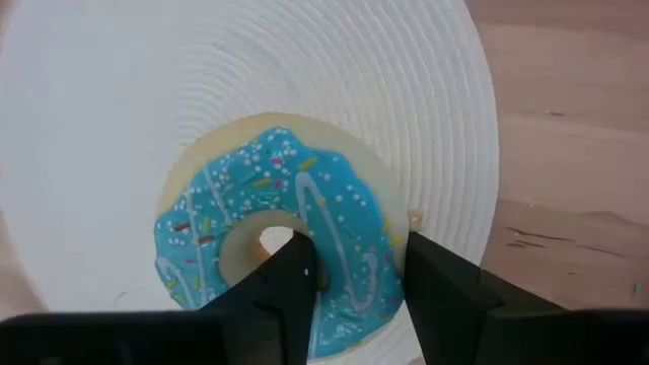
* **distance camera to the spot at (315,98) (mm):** 189
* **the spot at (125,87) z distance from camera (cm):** 22.4
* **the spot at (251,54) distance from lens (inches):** 7.7
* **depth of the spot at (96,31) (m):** 0.225
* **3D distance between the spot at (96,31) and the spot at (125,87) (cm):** 4.4
